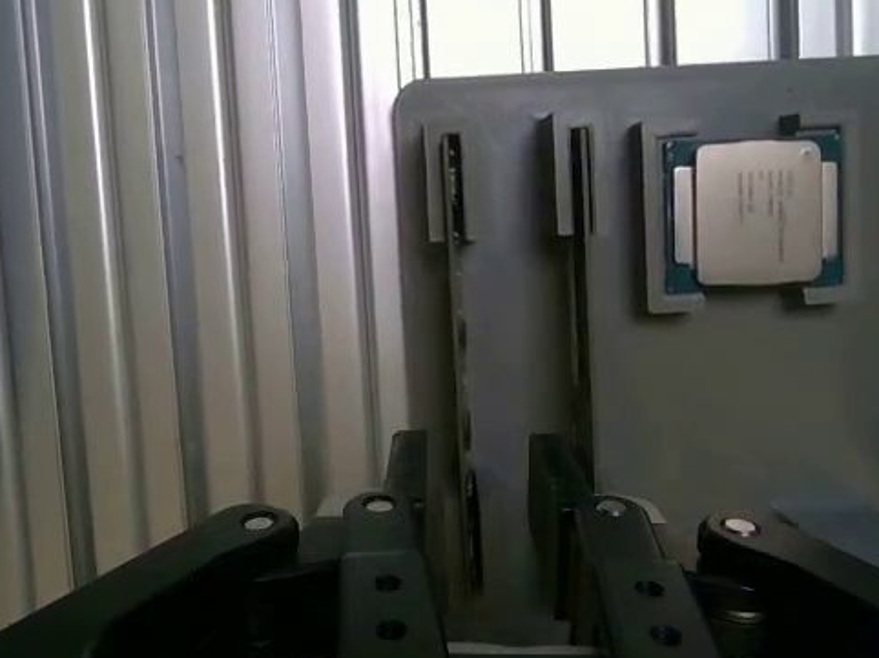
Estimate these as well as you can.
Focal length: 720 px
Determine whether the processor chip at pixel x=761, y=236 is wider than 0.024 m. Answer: yes
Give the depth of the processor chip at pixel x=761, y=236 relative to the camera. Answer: 21.2 cm
